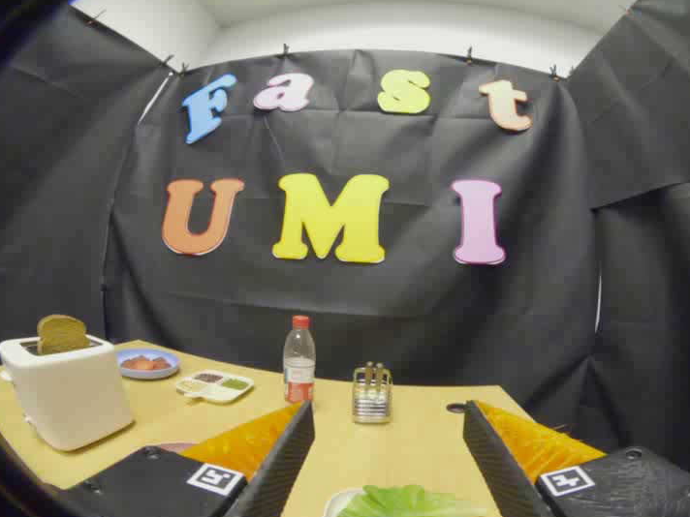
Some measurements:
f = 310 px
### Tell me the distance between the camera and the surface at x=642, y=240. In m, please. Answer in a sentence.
I'd estimate 0.558 meters.

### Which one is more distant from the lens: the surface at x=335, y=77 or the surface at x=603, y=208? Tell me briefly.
The surface at x=335, y=77, by depth.

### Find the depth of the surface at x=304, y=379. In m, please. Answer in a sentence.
I'd say 0.540 meters.

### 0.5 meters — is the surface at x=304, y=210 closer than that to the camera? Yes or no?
no

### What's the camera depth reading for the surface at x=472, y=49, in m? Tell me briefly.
Estimated at 0.932 meters.

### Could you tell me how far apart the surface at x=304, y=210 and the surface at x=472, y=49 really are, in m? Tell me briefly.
Straight line: 1.037 meters.

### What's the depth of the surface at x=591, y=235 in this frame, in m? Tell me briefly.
0.763 meters.

